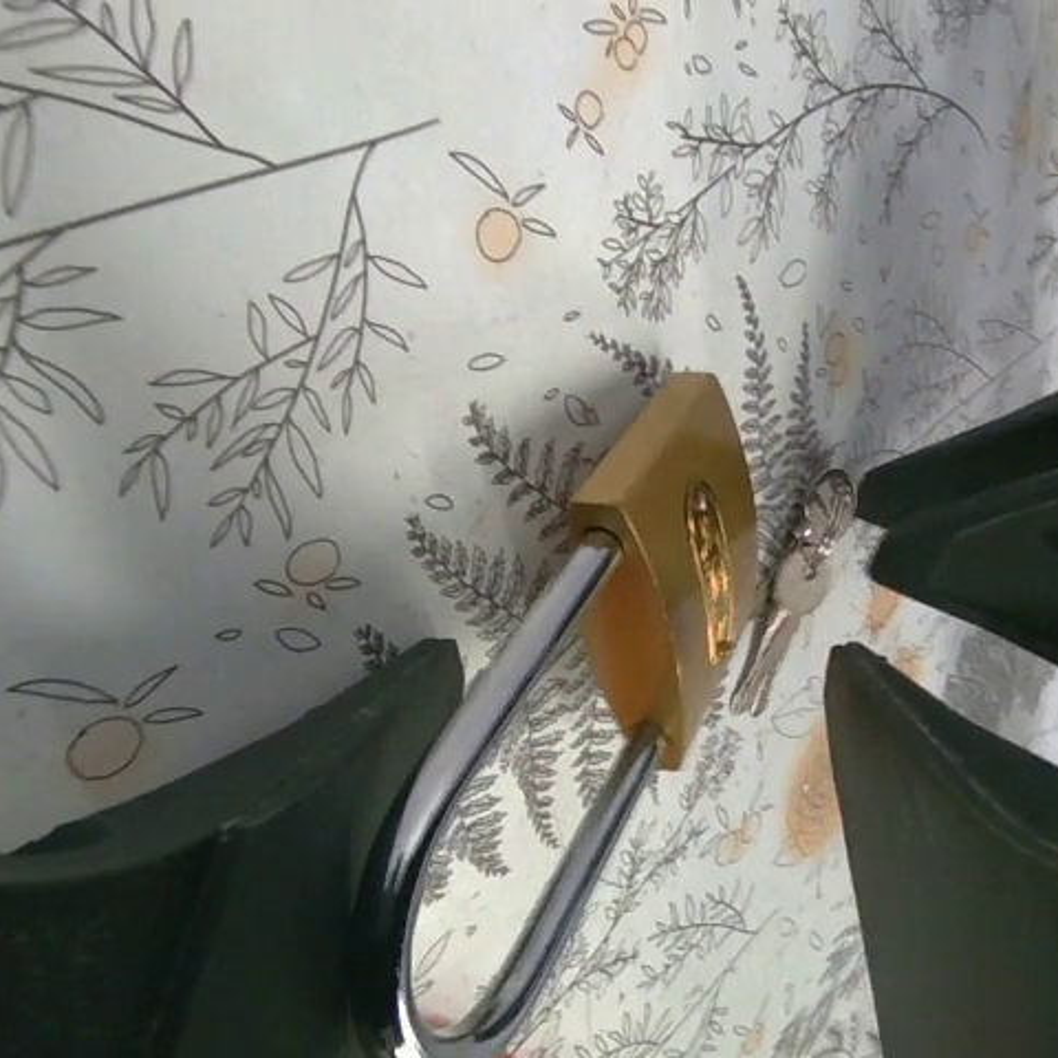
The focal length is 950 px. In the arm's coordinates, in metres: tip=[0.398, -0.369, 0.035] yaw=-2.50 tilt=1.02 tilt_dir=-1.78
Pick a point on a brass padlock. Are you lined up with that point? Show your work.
Brass padlock: pixel (679, 549)
Going straight down, the gripper lands at: (610, 648)
Offset right in the picture ≈ 0.013 m
Offset up in the picture ≈ 0.014 m
Picture right, in the arm's axes = (cos(yaw), sin(yaw)) = (cos(-2.50), sin(-2.50)) = (-0.801, -0.598)
Picture up, in the arm's axes = (-sin(yaw), cos(yaw)) = (0.598, -0.801)
Move = offset right * picture right + offset up * picture up = 0.013 * (-0.801, -0.598) + 0.014 * (0.598, -0.801) = (-0.002, -0.019) m
New position = tip + move = (0.398, -0.369) + (-0.002, -0.019) = (0.396, -0.388) m
Distance to move = sqrt((-0.002)^2 + (-0.019)^2) = 0.019 m
Lined up (within 0.02 m)? 0.019 < 0.02, so yes
